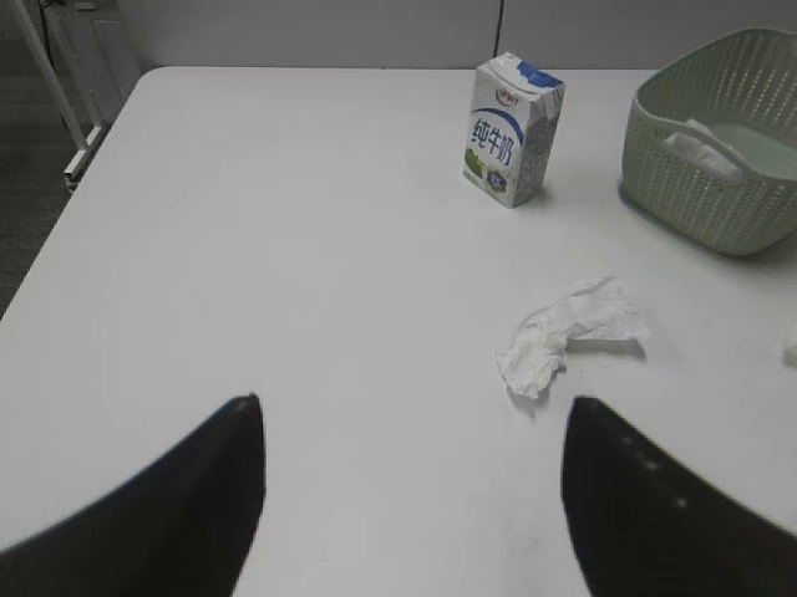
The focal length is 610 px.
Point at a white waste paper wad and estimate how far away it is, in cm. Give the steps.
Location: (595, 311)
Edge pixels: (500, 372), (627, 302)
Size in pixels = √((627 − 500)² + (372 − 302)²) = 145 px
Real size ≈ 10.6 cm
Distance = focal length × real size ÷ size in pixels = 610 × 10.6 ÷ 145 = 44.6 cm
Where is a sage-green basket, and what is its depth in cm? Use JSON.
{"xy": [735, 86], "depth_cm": 57.6}
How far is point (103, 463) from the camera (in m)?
0.376
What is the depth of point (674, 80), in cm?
52.9
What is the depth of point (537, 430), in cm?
39.0
